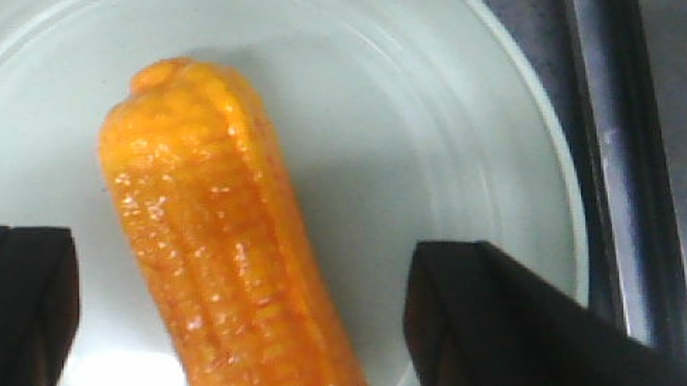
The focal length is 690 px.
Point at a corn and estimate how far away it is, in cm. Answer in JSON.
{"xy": [238, 341], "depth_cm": 15.5}
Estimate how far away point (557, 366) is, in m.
0.079
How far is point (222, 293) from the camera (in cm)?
15.7
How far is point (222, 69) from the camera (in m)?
0.172
